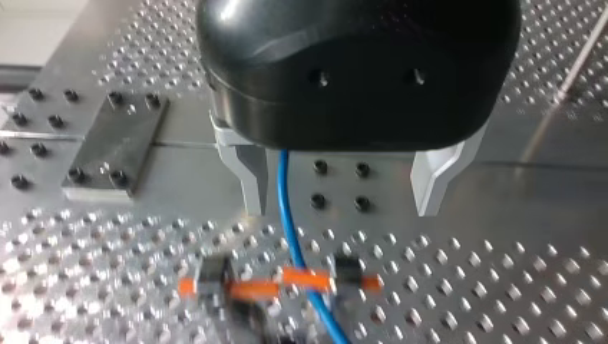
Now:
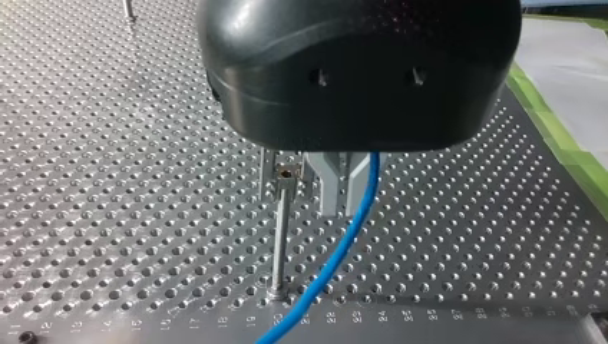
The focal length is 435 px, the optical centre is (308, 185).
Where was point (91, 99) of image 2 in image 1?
out of view
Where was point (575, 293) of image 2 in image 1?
out of view
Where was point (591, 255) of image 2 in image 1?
out of view
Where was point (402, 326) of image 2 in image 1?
out of view
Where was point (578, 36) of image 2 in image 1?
out of view
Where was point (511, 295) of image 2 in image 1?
out of view
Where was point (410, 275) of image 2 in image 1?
out of view
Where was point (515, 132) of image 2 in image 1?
out of view
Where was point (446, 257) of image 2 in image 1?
out of view
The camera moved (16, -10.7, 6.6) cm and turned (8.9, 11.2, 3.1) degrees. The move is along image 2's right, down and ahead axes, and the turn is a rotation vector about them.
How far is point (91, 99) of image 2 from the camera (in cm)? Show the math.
In image 1: out of view, so can't triangulate
Depth ≈ 50.1 cm
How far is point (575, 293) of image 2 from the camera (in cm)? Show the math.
In image 1: out of view, so can't triangulate
Depth ≈ 36.8 cm
